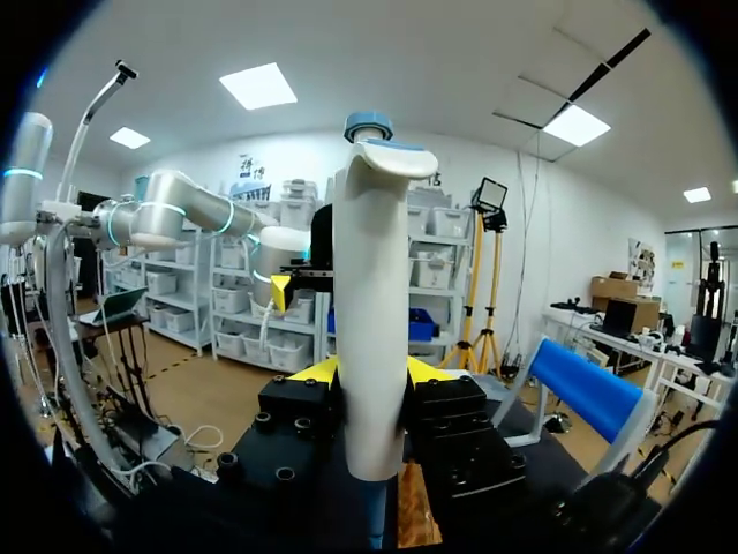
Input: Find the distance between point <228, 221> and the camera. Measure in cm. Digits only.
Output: 58.4
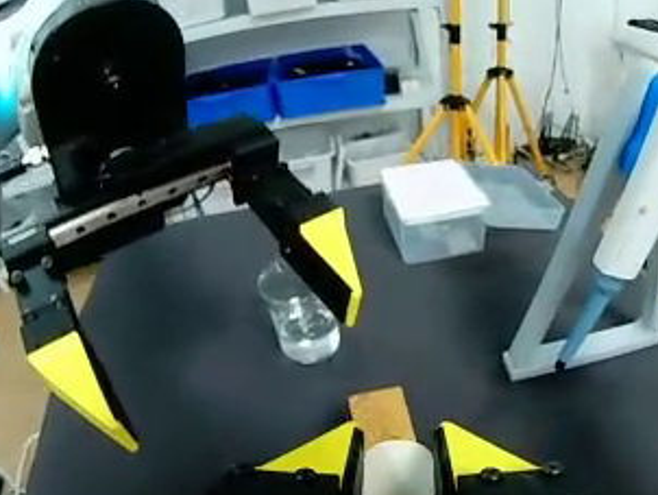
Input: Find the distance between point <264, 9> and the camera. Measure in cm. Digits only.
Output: 150.3
